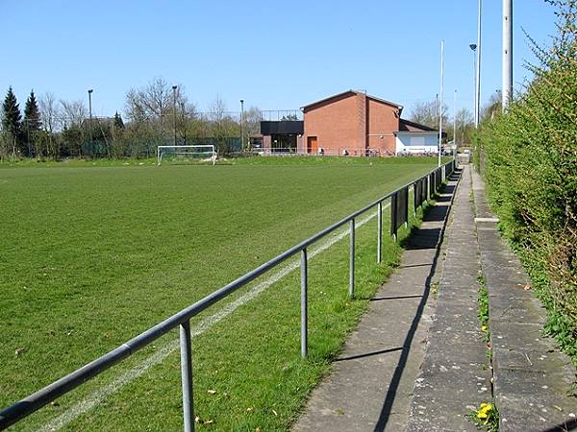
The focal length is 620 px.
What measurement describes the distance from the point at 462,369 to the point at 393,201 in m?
5.67

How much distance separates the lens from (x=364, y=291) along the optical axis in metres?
7.20

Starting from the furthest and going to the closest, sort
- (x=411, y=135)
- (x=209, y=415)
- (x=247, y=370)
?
(x=411, y=135) → (x=247, y=370) → (x=209, y=415)

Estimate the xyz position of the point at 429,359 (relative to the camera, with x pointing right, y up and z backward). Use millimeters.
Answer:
(1088, -1110, -4809)

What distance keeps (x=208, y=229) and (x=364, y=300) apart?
7048mm

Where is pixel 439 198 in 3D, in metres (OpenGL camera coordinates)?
(5.09, 0.60, -21.08)

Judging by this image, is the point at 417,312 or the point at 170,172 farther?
the point at 170,172

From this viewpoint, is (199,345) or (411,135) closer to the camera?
(199,345)

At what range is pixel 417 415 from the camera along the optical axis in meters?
3.81

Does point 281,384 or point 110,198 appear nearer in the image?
point 281,384

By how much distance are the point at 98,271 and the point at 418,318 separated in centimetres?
480

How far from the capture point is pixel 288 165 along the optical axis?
59875 mm

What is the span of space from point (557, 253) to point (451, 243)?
6.11 meters

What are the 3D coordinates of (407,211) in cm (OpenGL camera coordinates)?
(232, 8, -1218)

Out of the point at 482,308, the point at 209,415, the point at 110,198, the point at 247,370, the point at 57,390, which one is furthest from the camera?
the point at 110,198

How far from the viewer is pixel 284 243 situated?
11398mm

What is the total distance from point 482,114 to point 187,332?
1645 inches

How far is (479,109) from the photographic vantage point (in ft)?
119

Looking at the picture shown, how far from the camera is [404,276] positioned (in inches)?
326

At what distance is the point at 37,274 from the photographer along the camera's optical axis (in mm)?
8617

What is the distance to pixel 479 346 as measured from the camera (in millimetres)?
5145

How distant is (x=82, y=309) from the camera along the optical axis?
666 centimetres

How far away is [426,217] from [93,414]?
12250 millimetres
